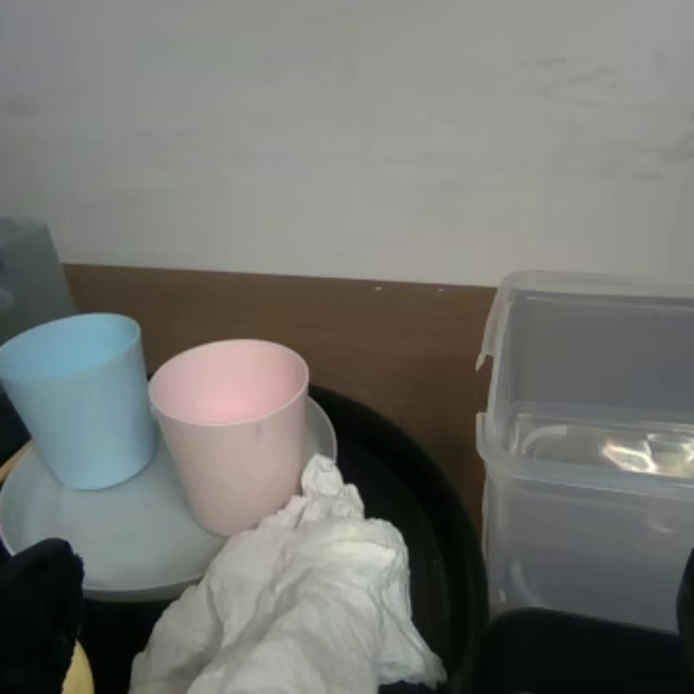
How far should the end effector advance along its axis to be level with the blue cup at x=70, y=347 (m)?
Close to 0.257 m.
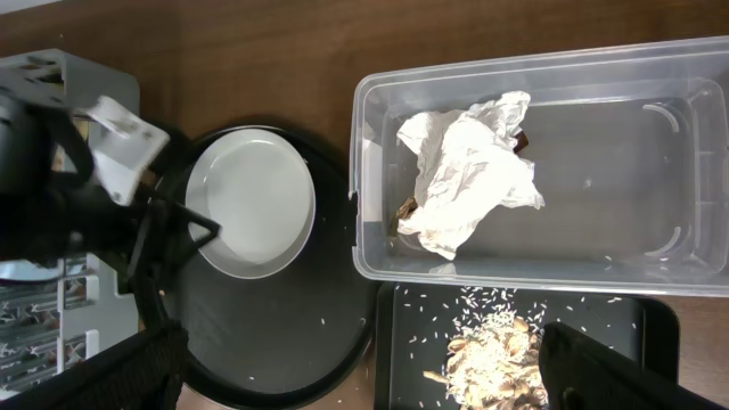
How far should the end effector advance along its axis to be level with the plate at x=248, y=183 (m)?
Close to 0.377 m.
